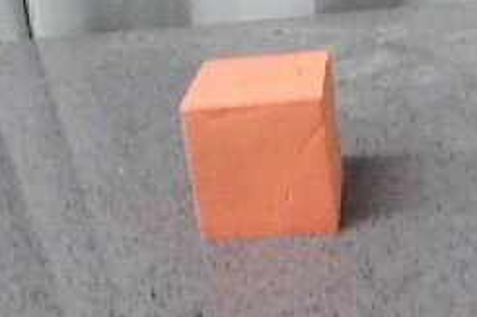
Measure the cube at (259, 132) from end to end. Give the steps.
Physical size ≈ 8.1 cm
Edge pixels: (253, 57), (269, 233)
Size in pixels = √((269 - 253)² + (233 - 57)²) = 177 px
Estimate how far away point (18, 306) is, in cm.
38.0
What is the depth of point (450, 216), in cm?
41.1
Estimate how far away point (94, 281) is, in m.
0.392
